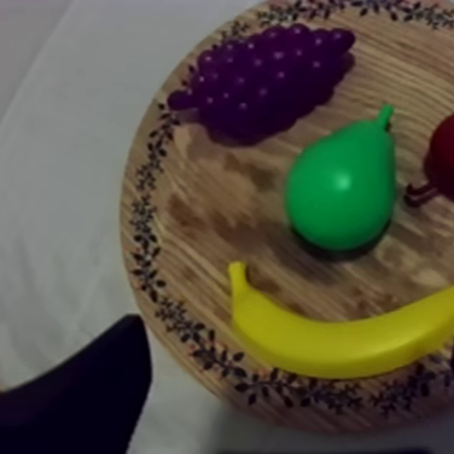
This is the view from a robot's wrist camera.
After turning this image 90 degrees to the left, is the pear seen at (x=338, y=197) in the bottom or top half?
Top
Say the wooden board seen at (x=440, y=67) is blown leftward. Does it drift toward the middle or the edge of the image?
The middle
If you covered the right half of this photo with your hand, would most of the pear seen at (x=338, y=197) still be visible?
No
